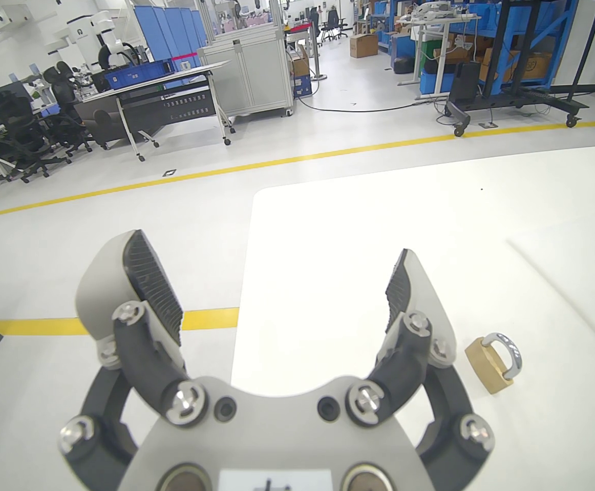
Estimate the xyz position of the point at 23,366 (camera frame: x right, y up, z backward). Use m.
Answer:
(-1.506, -0.671, -1.160)

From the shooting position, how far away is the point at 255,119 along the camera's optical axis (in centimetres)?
322.8

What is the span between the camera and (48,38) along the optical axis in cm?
282.0

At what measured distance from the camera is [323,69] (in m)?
4.73

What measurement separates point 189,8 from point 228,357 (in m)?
8.15

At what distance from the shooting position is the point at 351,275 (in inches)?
13.68

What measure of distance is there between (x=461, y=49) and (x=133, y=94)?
3554 millimetres

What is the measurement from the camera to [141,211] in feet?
6.71

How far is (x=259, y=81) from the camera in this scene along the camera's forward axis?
9.536 feet

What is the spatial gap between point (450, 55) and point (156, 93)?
125.40 inches

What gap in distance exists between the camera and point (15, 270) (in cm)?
176.0

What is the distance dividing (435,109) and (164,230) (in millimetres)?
2878

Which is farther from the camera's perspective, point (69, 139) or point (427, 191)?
point (69, 139)

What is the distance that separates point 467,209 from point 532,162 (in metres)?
0.22

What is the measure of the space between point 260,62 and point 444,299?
335.9 centimetres

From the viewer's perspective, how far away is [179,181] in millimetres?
2316

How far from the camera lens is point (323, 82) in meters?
4.00

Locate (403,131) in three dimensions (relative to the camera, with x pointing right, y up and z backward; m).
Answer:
(0.996, 1.063, -2.296)

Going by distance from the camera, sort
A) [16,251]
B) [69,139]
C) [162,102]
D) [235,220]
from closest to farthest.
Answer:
1. [235,220]
2. [16,251]
3. [162,102]
4. [69,139]

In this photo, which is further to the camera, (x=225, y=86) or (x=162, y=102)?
(x=225, y=86)

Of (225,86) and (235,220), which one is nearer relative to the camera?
(235,220)

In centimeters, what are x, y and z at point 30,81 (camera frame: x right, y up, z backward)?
(-423.2, 260.3, -323.8)

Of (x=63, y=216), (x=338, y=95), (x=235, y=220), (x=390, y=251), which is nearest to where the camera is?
(x=390, y=251)
